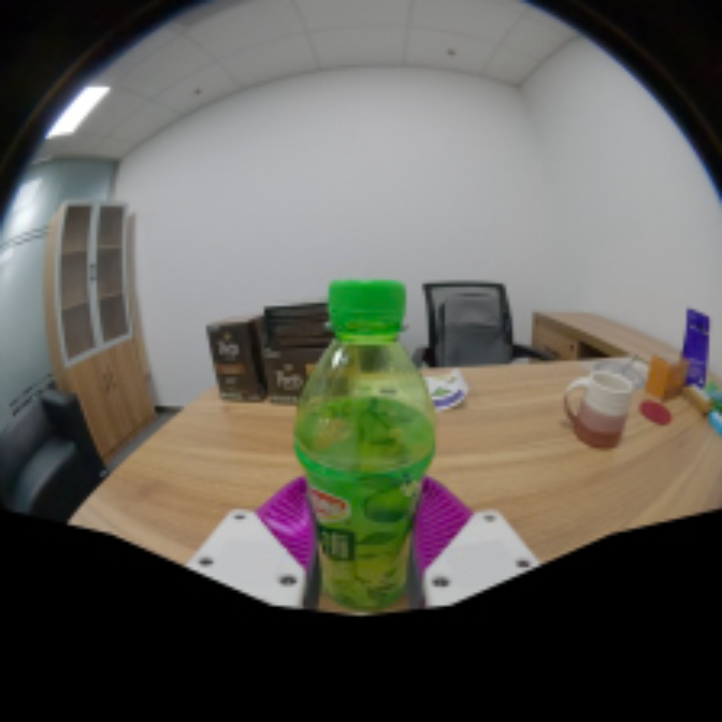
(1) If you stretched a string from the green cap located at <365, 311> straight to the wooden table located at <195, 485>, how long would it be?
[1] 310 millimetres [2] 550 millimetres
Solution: 1
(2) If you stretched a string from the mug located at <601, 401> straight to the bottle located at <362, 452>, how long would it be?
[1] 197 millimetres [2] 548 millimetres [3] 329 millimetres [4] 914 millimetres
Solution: 3
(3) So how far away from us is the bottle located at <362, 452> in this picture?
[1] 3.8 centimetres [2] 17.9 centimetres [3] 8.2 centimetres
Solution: 3
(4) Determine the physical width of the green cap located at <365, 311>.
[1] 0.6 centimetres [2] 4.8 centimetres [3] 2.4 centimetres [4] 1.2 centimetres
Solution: 3
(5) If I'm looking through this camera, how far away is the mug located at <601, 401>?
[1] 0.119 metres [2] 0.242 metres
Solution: 2
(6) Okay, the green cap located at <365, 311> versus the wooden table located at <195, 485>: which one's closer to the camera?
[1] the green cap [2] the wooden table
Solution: 1
